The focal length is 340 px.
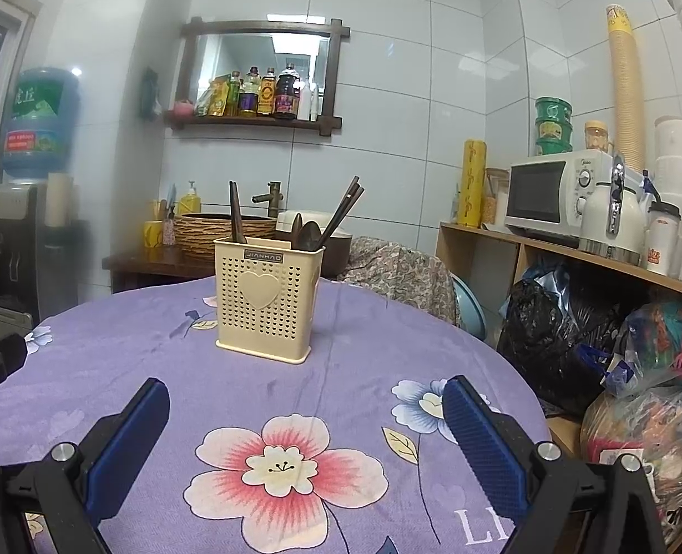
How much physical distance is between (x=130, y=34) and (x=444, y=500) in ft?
4.85

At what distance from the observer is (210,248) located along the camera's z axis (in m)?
1.01

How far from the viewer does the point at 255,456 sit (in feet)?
0.86

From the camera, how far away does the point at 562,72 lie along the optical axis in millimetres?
1044

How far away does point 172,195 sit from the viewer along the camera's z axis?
1.33m

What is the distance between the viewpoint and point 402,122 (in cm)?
139.7

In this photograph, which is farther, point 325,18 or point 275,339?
point 325,18

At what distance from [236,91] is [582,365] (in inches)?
58.79

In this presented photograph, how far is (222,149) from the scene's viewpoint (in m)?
1.34

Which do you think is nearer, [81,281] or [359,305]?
[359,305]

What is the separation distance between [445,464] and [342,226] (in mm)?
1261

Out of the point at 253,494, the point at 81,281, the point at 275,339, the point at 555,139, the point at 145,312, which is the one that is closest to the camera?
the point at 253,494

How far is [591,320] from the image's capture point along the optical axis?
62.5cm

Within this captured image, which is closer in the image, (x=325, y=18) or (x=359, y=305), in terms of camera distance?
(x=359, y=305)

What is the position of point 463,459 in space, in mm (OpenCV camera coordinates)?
(124, 175, 283)

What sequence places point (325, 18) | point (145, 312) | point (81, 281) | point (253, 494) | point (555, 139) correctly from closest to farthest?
point (253, 494) < point (145, 312) < point (555, 139) < point (81, 281) < point (325, 18)

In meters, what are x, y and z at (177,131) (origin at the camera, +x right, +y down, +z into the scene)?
(-0.714, -0.659, 1.295)

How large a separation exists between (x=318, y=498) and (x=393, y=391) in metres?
0.20

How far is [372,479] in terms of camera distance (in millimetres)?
254

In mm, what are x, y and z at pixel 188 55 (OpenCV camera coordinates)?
(-661, -1022, 1199)

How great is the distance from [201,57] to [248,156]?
563 mm

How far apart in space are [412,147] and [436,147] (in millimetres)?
119

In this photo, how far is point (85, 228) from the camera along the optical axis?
915mm
